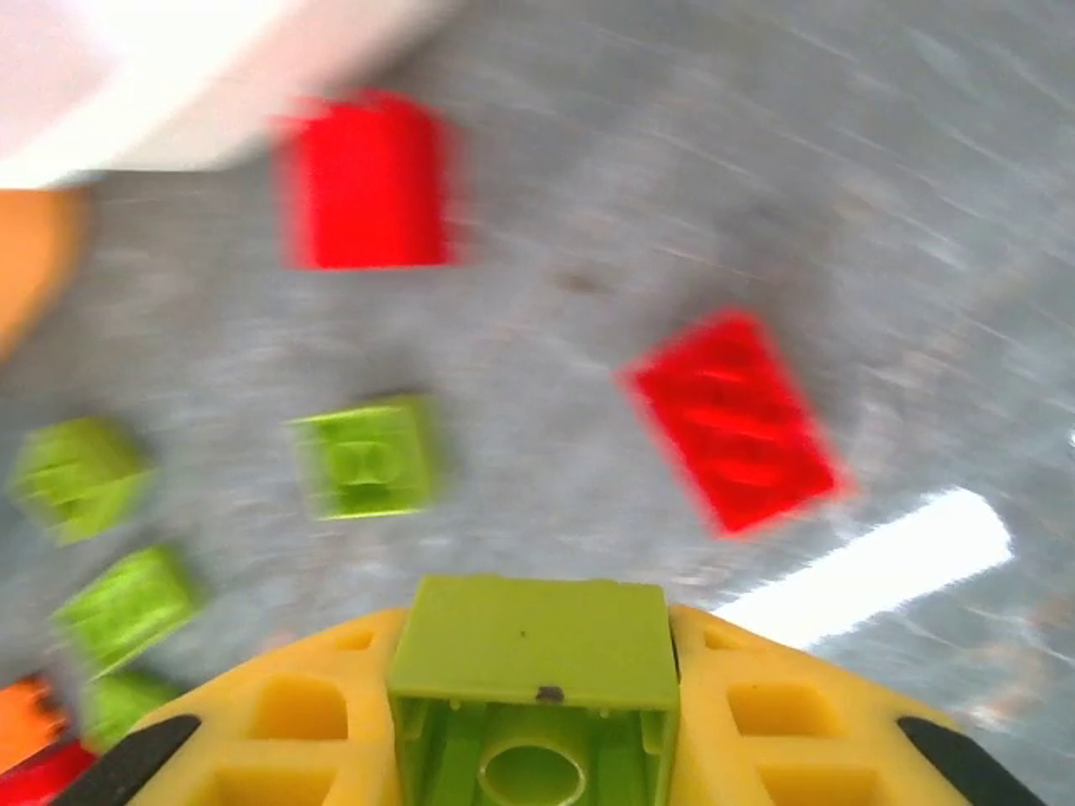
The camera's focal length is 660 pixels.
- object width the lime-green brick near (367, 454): 0.037 m
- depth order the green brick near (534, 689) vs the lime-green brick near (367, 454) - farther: the lime-green brick
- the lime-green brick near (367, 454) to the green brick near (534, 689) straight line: 0.131 m
